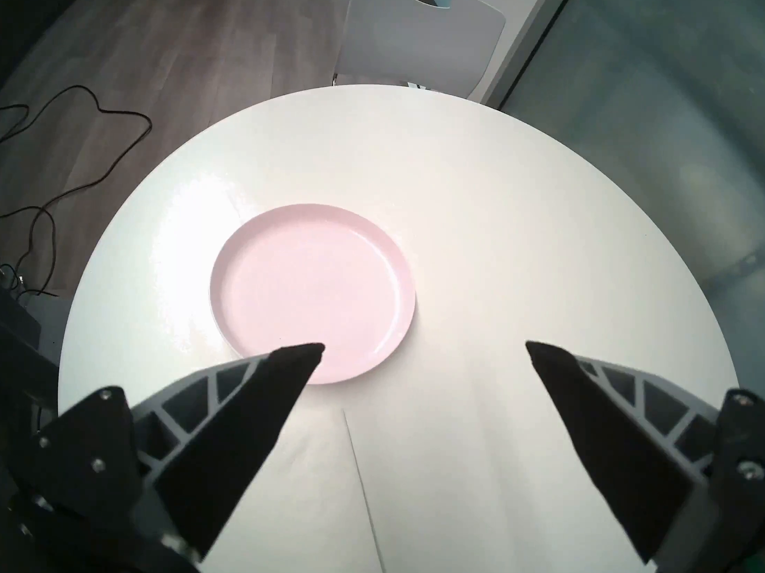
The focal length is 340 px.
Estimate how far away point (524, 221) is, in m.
0.49
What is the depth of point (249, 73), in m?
1.66
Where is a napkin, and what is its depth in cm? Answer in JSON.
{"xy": [317, 499], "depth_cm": 23.2}
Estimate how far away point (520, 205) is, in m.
0.51
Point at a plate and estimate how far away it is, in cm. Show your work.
Location: (312, 292)
Endpoints: (219, 252), (408, 329)
Span in the image = √((408 - 219)² + (329 - 252)²) = 204 px
True span ≈ 19.2 cm
Distance from the camera = focal length × true span / span in the image = 340 × 19.2 / 204 = 32.0 cm
